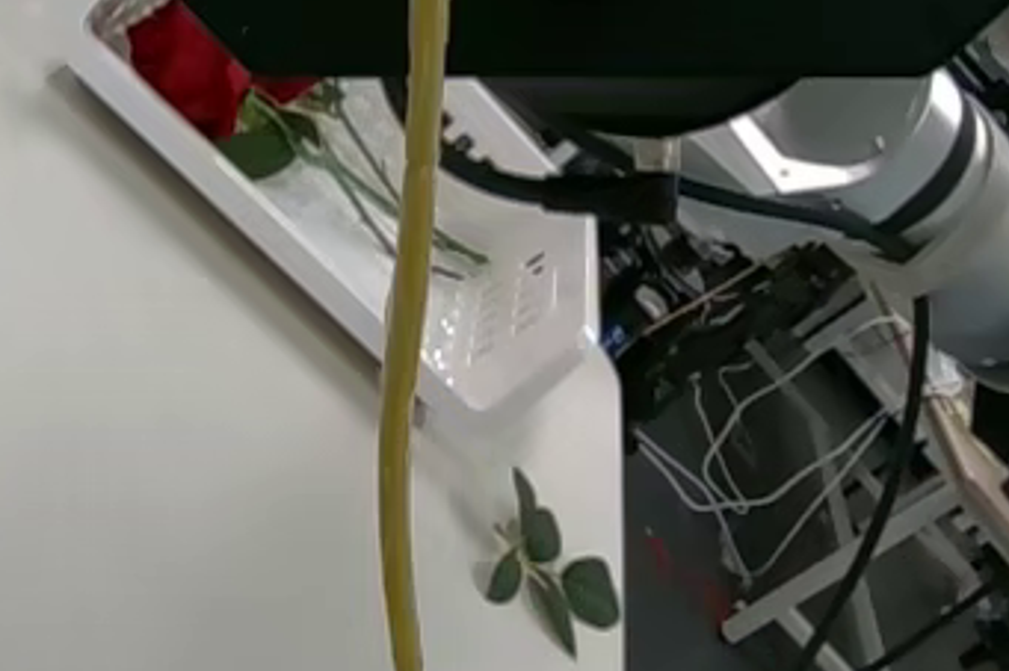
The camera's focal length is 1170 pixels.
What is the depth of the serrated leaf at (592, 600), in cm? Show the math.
Physical size ≈ 4.5 cm
Endpoints: (581, 558), (600, 627)
Apparent size = √((600 - 581)² + (627 - 558)²) = 72 px
Distance = focal length × physical size / apparent size = 1170 × 4.5 / 72 = 73.1 cm
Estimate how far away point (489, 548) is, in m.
0.71
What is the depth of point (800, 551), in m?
3.57
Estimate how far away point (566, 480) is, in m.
0.87
